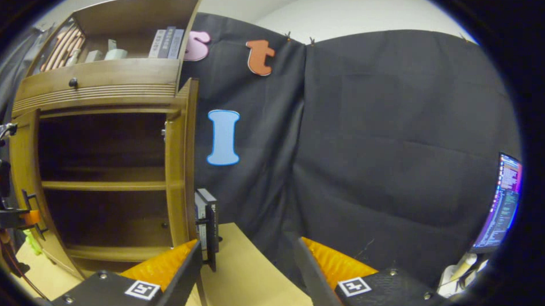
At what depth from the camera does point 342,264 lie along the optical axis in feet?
0.305

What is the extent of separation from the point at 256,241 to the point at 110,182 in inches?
33.36

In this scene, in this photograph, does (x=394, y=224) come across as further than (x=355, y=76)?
No

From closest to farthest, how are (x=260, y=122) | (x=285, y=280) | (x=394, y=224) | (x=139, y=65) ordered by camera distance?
(x=139, y=65) → (x=285, y=280) → (x=394, y=224) → (x=260, y=122)

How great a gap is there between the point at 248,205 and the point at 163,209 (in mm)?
425

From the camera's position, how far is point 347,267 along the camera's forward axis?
89mm

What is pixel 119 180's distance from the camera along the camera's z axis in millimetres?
356

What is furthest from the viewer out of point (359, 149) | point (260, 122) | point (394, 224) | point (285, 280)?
point (260, 122)

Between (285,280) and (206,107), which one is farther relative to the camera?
(206,107)

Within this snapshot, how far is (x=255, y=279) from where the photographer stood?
0.433m

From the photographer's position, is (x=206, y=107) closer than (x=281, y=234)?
Yes

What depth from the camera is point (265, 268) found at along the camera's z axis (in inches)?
19.35

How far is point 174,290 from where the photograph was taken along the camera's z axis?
0.201ft

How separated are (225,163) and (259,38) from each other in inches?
34.17

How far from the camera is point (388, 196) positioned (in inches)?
22.49

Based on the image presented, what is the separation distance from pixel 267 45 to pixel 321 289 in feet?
3.939

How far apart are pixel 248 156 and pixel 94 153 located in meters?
0.683

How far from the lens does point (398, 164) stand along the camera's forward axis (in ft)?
1.851

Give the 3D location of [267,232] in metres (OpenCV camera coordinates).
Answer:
(-0.018, 0.510, 0.963)

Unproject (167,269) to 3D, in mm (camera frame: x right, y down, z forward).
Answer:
(-64, 84, 80)

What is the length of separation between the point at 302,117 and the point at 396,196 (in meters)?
0.667

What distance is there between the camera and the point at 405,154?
0.548 metres

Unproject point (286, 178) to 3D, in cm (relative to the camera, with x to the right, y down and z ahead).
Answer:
(7.7, 15.4, 99.5)
